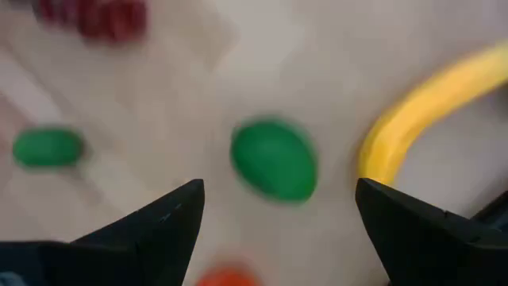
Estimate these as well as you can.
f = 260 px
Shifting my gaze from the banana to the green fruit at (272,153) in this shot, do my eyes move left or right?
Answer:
left
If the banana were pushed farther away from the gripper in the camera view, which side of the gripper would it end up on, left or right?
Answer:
right
